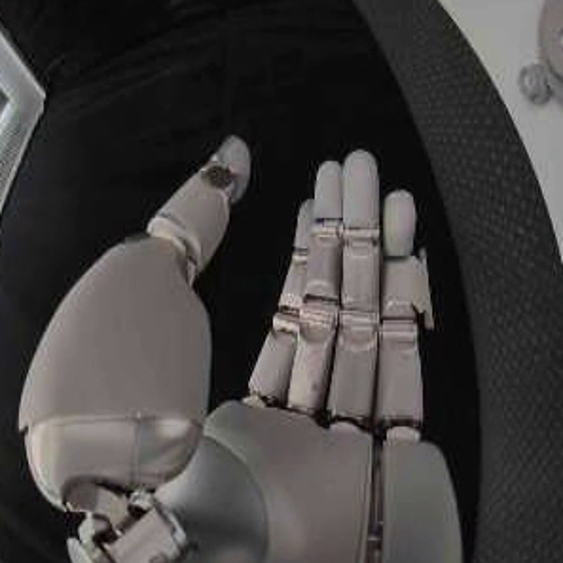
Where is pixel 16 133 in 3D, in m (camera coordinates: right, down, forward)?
(-1.528, -0.685, 0.889)

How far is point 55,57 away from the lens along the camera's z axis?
948 millimetres

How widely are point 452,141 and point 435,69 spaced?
0.216 ft

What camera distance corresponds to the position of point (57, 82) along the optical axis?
39.93 inches

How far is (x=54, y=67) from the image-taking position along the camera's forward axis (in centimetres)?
99.6

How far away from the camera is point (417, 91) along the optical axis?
258mm

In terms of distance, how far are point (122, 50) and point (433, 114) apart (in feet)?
4.314

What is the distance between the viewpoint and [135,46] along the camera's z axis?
84.7 centimetres

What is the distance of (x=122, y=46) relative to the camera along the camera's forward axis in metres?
0.866

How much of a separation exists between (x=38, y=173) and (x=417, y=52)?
139.7 centimetres

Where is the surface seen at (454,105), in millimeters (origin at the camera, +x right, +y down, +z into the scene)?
(174, -130, 204)

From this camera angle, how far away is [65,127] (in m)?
0.832

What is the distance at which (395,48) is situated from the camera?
282 mm

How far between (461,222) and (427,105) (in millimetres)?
113

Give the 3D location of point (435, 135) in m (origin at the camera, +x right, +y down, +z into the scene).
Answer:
(0.173, -0.122, 0.245)

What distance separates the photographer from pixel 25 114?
932 mm
